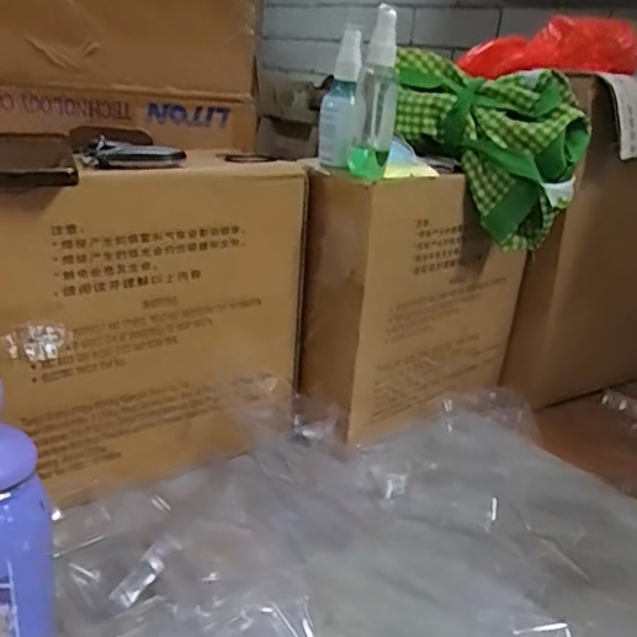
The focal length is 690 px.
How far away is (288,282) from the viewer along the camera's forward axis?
2.097 feet

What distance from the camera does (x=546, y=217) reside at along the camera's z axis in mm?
665

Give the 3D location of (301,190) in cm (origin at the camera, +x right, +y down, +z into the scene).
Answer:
(-1.5, -11.5, 62.1)

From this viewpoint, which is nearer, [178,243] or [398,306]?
[178,243]

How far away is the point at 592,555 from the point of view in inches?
22.14

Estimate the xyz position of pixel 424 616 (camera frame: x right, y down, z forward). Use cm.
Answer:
(7.6, 21.3, 49.3)

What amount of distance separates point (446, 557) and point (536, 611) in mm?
78

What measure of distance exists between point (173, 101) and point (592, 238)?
0.496 metres

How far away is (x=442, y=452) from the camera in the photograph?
0.674m

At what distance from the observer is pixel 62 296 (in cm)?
52.1

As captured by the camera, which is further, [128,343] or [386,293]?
[386,293]

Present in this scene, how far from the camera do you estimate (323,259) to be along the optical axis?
0.634 meters

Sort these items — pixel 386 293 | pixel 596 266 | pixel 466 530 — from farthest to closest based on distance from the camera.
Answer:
pixel 596 266, pixel 386 293, pixel 466 530

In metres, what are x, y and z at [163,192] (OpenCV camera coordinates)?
(-0.121, -0.098, 0.542)

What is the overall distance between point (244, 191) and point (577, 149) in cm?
31.5

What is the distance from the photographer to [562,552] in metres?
0.555

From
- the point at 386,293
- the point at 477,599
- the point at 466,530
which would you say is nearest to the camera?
the point at 477,599

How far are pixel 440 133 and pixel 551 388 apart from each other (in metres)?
0.354

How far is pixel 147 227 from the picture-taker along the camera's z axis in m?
0.538

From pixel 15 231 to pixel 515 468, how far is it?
0.485m

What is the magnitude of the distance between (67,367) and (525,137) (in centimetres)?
45.6

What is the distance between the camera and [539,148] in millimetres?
643

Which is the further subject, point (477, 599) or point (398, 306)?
point (398, 306)
